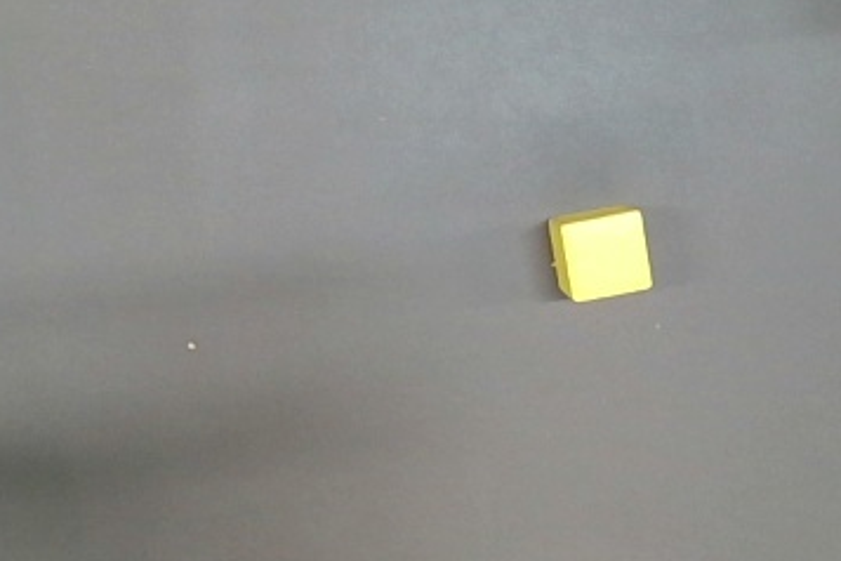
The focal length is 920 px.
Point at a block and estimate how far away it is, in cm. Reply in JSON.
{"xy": [601, 253], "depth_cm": 54.5}
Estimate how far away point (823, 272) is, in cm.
59.4
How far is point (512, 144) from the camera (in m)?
0.584
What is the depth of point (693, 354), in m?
0.602
